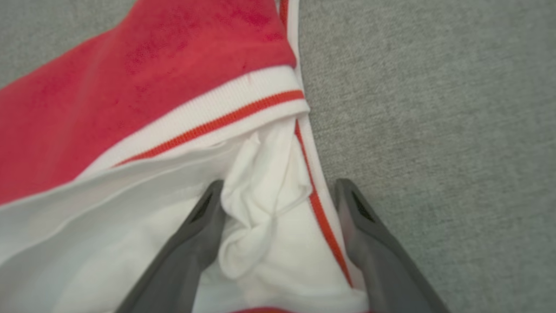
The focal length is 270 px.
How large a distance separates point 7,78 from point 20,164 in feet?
0.166

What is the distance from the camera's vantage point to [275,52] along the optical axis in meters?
0.094

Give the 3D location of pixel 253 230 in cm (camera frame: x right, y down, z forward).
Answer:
(-0.9, 2.5, 9.0)

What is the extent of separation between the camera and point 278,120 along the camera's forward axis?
0.092 m

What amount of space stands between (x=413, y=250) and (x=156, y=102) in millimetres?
103

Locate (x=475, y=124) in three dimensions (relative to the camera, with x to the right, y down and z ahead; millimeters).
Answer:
(68, -11, 93)

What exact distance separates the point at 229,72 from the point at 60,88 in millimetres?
83

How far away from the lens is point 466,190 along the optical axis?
9.0cm

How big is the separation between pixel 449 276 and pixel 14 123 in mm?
189

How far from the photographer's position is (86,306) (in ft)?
0.303

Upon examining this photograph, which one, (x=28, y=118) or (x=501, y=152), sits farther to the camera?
(x=28, y=118)

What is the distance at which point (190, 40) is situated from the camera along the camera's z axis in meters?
0.097

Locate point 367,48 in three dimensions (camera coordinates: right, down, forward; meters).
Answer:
(0.034, -0.041, 0.103)

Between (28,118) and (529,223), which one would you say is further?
(28,118)

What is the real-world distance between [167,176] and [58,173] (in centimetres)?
4.8

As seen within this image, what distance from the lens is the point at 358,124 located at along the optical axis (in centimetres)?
9.8

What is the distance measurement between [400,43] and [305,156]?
0.182 feet

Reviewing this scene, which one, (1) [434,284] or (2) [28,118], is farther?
(2) [28,118]

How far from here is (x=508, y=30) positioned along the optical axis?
0.318 feet

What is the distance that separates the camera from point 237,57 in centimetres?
9.2

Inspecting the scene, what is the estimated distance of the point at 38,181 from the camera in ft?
0.350
